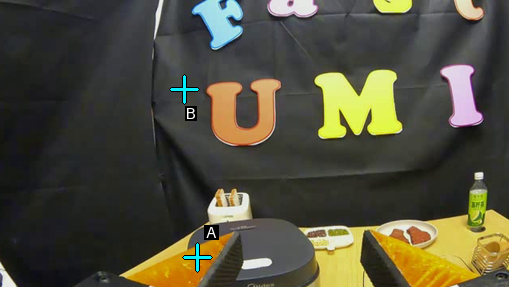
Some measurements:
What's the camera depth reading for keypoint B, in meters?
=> ~1.082 m.
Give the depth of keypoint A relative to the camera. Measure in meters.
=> ~0.120 m.
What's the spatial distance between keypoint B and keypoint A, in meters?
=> ~1.055 m.
